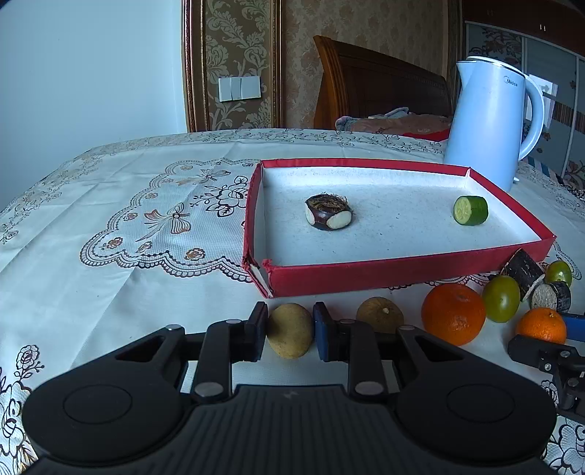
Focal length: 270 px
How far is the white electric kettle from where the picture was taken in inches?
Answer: 13.2
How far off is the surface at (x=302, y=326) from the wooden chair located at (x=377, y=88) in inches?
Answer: 60.5
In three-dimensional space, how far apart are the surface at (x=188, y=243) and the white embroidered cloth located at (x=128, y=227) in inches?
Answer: 3.6
